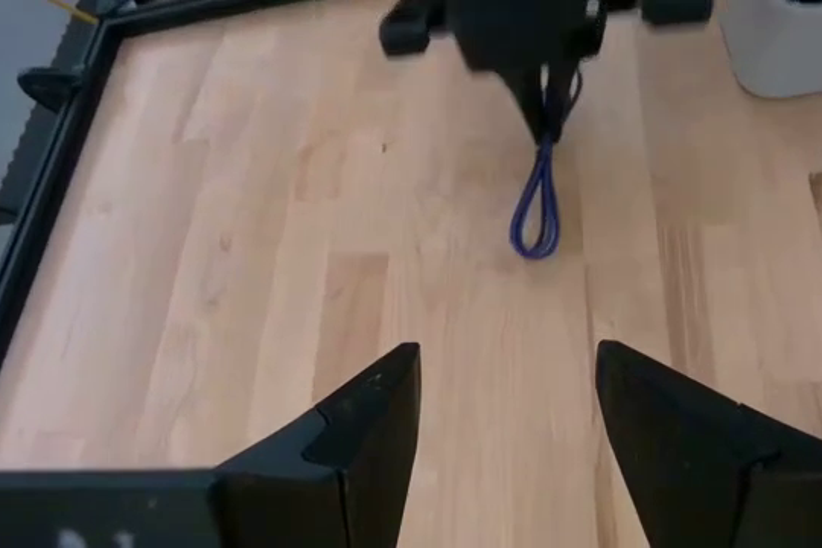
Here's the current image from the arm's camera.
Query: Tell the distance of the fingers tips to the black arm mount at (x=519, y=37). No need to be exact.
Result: 17 centimetres
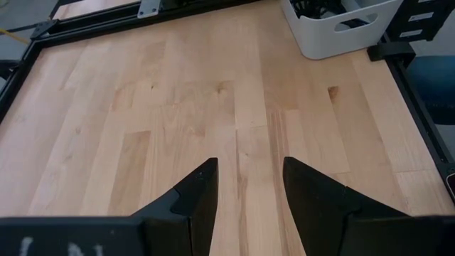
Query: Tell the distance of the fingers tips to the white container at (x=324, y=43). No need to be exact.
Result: 30 centimetres
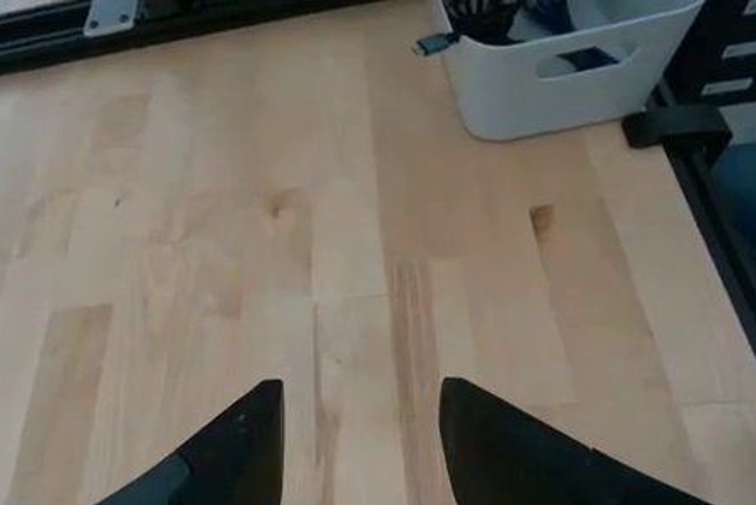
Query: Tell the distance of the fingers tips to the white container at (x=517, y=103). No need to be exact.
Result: 31 centimetres
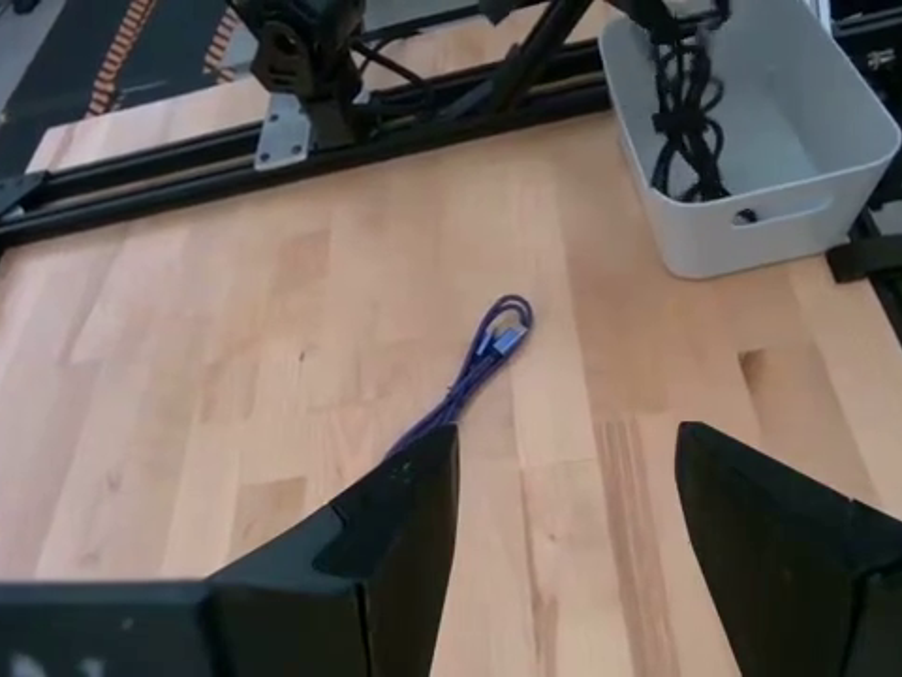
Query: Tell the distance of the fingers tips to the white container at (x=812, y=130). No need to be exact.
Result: 40 centimetres
